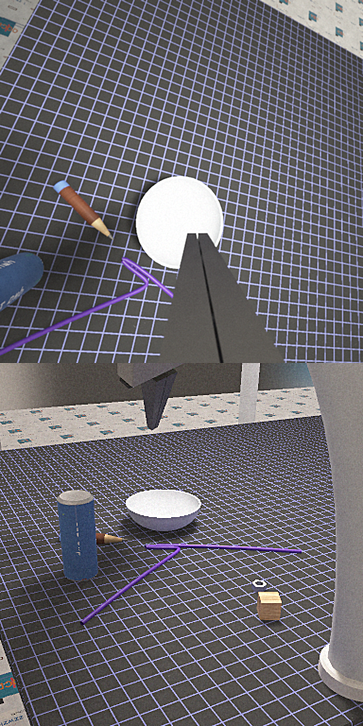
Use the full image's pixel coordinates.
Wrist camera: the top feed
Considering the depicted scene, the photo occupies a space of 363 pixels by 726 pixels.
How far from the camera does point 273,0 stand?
1.526 metres

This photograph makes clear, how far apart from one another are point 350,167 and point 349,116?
15.9cm

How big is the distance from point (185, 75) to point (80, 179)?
305 millimetres

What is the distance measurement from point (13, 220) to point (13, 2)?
139.2 cm

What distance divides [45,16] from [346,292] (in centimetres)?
84.5

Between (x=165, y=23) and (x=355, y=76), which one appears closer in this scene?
(x=165, y=23)

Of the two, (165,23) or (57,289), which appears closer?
(57,289)

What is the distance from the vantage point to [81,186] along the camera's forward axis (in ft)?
0.939

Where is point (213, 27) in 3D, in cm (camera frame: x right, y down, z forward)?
(7.9, -38.0, 42.5)

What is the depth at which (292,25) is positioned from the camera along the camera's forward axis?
1.666 feet

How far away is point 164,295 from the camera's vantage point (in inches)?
11.46

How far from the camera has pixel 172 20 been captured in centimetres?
39.5

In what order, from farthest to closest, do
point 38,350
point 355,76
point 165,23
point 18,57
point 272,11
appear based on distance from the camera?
1. point 355,76
2. point 272,11
3. point 165,23
4. point 18,57
5. point 38,350

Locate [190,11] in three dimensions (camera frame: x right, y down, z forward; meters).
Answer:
(0.021, -0.409, 0.414)

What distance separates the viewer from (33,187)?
26.8cm

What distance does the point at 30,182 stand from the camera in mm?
268

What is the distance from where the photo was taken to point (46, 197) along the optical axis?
27.1 centimetres

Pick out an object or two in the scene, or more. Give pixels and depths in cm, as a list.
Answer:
- marker (81, 207): 26.4 cm
- bowl (176, 218): 31.5 cm
